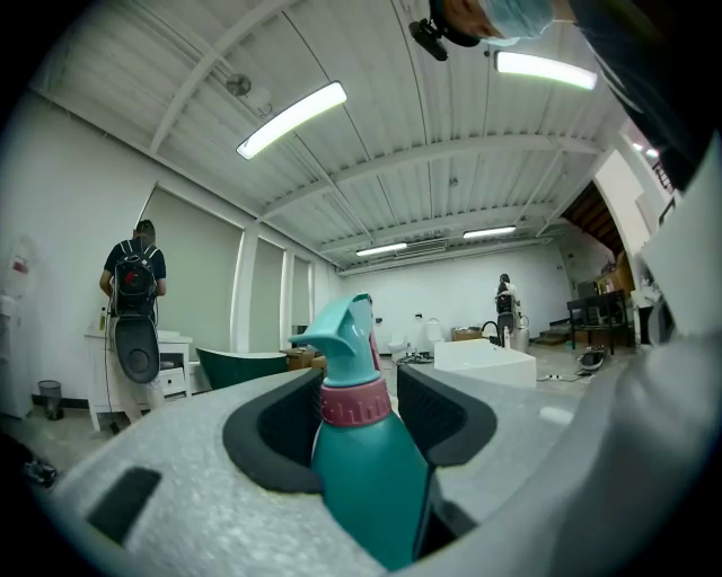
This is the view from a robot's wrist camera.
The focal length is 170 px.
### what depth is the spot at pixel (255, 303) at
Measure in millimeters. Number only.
2620

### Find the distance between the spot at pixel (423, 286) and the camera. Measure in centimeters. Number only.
446.5

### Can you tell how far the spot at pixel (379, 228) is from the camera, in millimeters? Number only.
3616

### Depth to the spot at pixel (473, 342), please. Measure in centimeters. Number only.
204.4

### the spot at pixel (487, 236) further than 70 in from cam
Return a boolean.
True

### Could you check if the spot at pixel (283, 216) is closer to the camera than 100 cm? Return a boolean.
False

